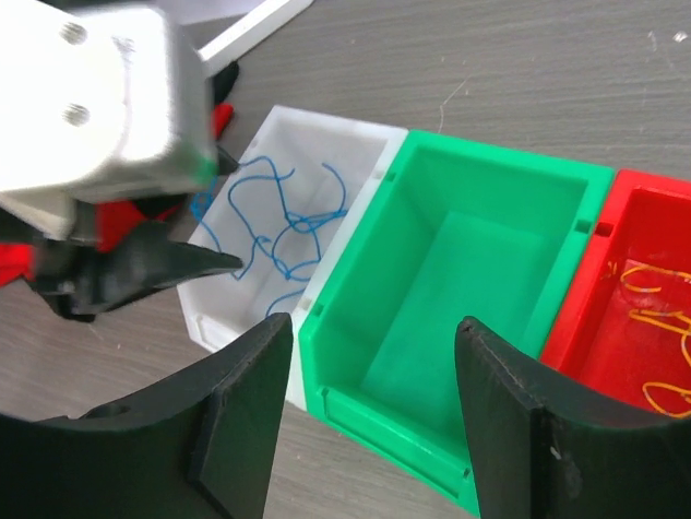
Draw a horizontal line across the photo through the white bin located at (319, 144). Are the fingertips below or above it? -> Below.
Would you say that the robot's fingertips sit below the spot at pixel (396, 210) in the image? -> Yes.
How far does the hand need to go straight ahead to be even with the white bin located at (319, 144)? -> 21.2 cm.
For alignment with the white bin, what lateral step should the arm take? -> Left by 4.1 cm.
